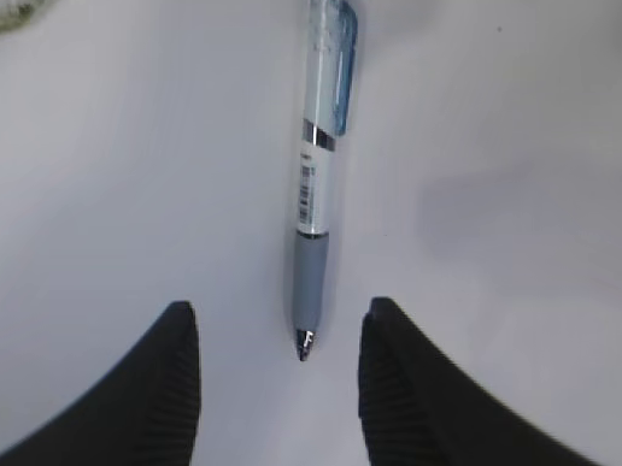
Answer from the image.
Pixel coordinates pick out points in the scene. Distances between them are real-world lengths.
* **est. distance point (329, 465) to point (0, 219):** 16.8 cm
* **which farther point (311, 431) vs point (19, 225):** Point (311, 431)
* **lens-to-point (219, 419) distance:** 24.9 cm
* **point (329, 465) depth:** 26.5 cm
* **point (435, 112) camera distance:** 20.8 cm
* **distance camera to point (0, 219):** 20.6 cm
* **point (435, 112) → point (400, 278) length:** 6.5 cm
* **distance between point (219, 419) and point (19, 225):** 11.1 cm
